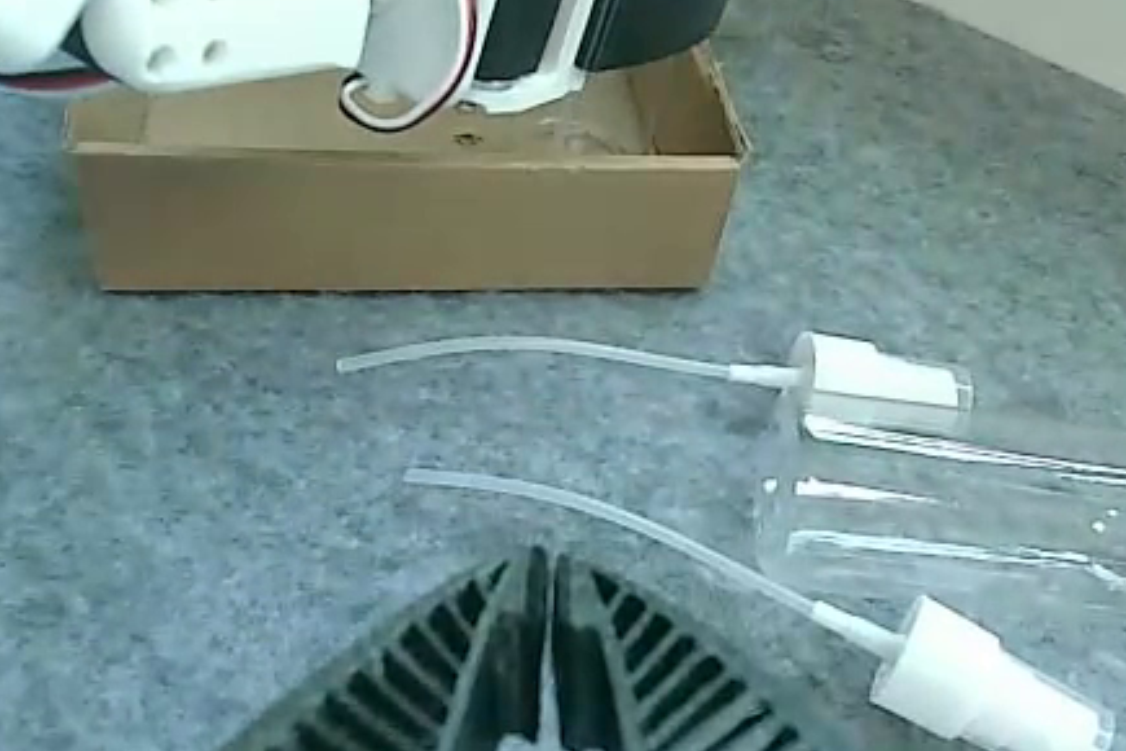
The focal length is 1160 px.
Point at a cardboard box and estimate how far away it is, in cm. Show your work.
Location: (247, 185)
Endpoints: (82, 206), (738, 165)
Size in the image = sqrt((738 - 82)^2 + (206 - 165)^2) = 657 px
Actual size ≈ 14.8 cm
Depth = focal length * actual size / size in the image = 1160 * 14.8 / 657 = 26.1 cm
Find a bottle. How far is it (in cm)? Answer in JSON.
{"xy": [995, 514], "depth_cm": 27.0}
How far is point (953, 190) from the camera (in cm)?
36.7
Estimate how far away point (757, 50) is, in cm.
41.3
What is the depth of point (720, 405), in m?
0.28
